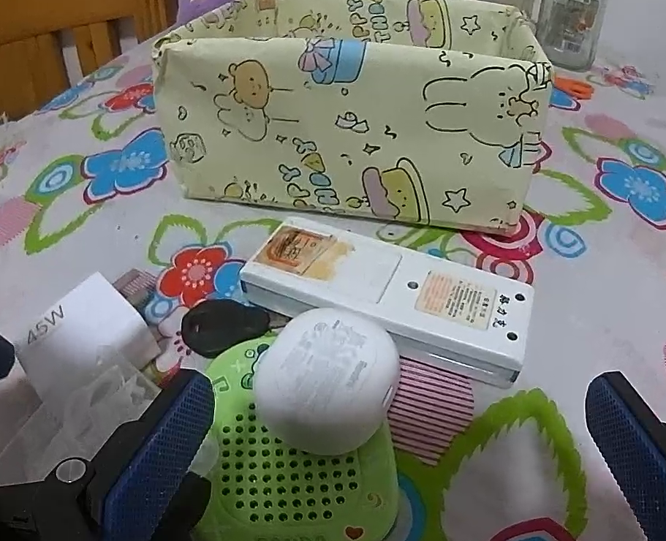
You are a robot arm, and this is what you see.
Q1. The surface at 477,34 vs the surface at 167,396: how much deeper into the scene is the first? In centimetres, please. Return JSON.
A1. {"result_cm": 17.9}

Q2. The surface at 311,237 vs the surface at 85,477: how much deeper into the scene is the first? In centimetres, please. Return JSON.
A2. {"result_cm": 13.0}

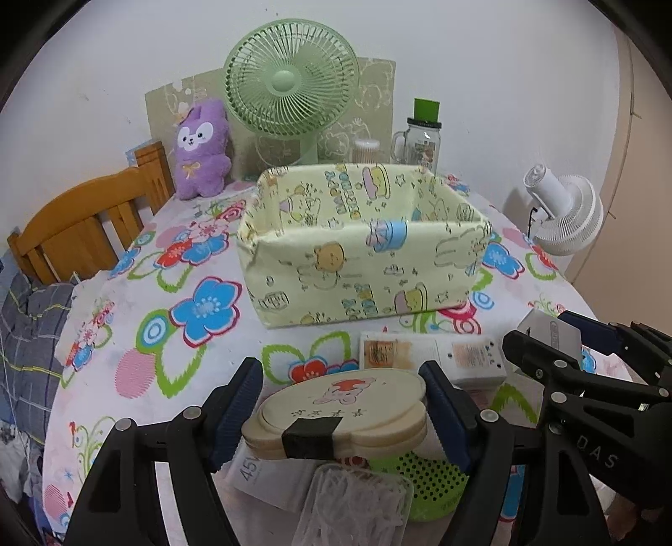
Q3. The surface at 498,233 vs the surface at 352,428: how much deeper into the scene is the first? In centimetres, please. Return JSON.
A3. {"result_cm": 27.4}

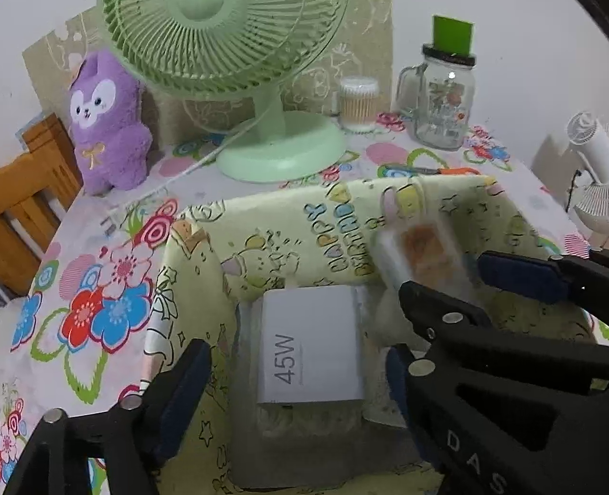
Q4. The surface at 173,182 vs the surface at 184,477: how much deeper into the scene is the first? In centimetres, please. Return JSON.
A4. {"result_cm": 27.7}

